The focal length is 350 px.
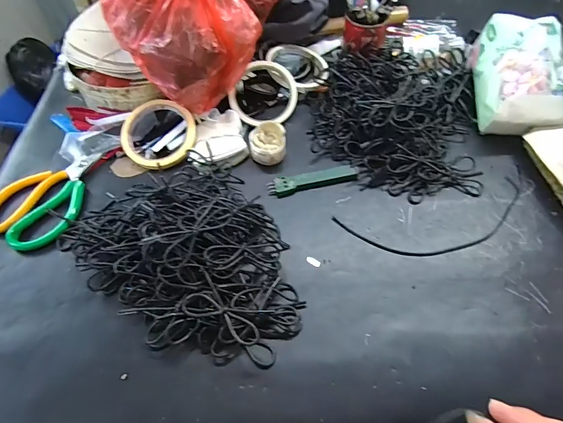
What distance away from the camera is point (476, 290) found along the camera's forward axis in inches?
13.50

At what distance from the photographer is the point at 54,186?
1.425 ft

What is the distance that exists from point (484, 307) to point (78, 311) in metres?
0.386

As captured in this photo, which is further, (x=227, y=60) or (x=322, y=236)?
(x=227, y=60)

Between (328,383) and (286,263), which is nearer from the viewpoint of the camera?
(328,383)

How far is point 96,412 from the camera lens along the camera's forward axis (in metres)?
0.297

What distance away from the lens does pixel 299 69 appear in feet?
1.818

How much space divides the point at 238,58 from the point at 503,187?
13.84 inches

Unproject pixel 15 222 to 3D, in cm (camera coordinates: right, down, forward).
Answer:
(-30.3, 1.2, 40.2)

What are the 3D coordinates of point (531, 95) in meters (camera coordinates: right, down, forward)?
(0.288, -0.133, 0.407)

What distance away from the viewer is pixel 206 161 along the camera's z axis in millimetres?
432

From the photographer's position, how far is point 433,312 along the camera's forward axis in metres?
0.332

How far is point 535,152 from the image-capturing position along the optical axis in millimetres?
417

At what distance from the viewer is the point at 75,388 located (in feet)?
0.996

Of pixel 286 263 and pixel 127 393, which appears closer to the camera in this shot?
pixel 127 393

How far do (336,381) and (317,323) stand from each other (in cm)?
5.3

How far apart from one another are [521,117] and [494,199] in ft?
0.362

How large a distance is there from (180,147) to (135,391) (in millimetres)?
280

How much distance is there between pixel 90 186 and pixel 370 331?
0.365 metres

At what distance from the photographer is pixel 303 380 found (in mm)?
301

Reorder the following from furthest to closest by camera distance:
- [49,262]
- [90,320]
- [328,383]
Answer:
1. [49,262]
2. [90,320]
3. [328,383]

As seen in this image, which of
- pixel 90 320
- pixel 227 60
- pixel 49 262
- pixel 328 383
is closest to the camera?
pixel 328 383

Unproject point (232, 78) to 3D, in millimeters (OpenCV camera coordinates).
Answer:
(-64, -171, 457)
